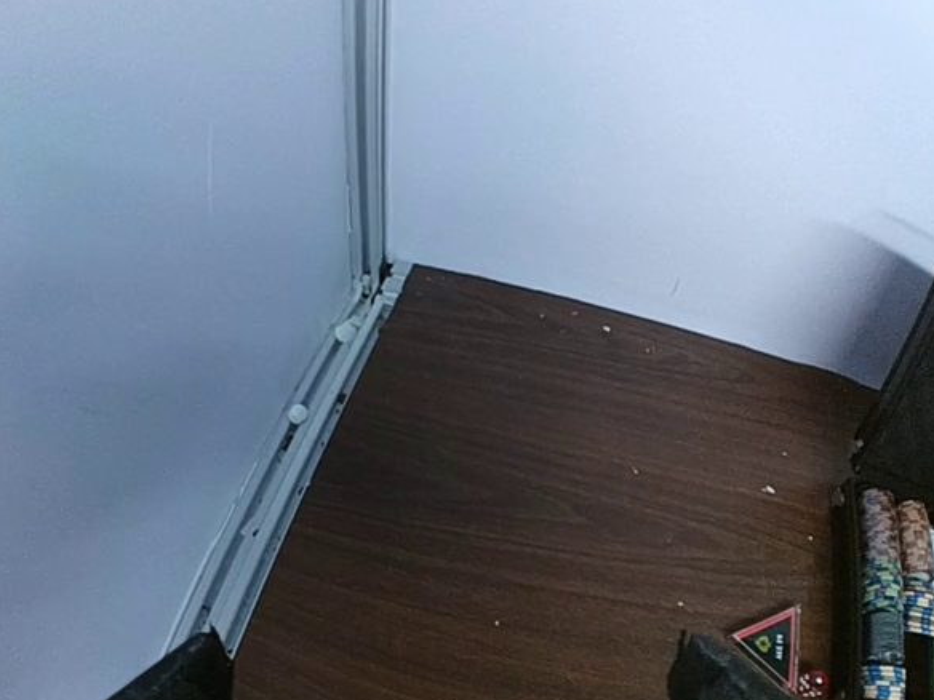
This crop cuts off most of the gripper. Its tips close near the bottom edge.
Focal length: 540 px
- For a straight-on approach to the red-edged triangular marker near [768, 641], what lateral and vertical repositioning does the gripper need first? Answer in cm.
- Right: 22.7 cm / down: 20.1 cm.
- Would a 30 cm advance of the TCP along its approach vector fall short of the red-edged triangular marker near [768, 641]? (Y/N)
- N.
